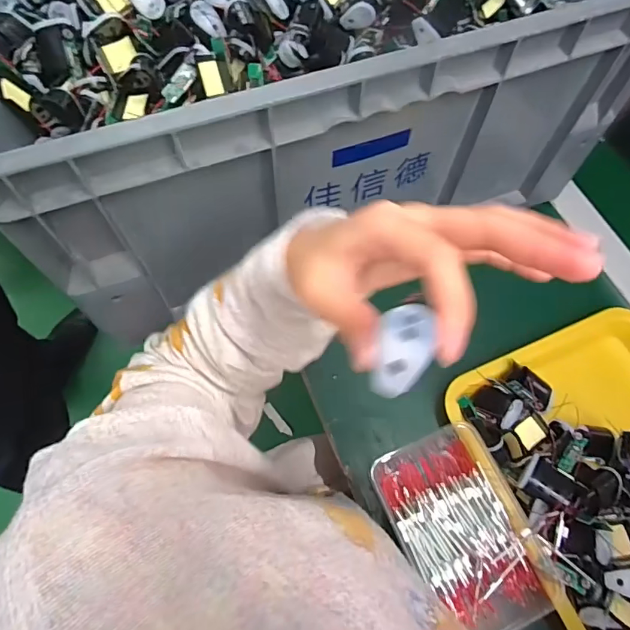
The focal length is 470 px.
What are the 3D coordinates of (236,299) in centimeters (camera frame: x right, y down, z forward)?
(-5.0, -1.0, 30.0)

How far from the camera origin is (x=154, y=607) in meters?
0.179

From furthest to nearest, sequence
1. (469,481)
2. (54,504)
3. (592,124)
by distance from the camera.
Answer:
(592,124) > (469,481) > (54,504)

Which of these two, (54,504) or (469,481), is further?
(469,481)

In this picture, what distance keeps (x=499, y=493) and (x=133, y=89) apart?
19.24 inches

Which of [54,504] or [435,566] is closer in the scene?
[54,504]

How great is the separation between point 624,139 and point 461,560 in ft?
3.449

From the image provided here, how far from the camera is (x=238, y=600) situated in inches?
7.89

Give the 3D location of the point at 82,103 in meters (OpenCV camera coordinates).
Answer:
(-0.199, -0.181, 0.409)

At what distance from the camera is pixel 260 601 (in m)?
0.205

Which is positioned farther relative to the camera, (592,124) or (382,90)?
(592,124)

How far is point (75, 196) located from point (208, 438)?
18.8cm

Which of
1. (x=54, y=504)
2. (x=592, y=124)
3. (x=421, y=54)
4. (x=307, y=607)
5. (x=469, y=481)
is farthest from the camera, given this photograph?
(x=592, y=124)

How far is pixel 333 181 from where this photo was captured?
0.427 meters

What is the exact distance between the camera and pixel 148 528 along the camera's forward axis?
0.659ft

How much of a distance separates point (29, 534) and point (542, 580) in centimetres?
40.5

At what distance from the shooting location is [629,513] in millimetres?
409

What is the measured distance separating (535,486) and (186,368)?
322mm

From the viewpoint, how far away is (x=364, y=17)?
43.5cm

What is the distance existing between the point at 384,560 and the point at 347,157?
312 mm

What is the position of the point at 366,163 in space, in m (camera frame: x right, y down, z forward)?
(0.047, -0.137, 0.424)

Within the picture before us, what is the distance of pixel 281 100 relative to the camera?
1.030ft

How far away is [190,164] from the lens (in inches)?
13.20
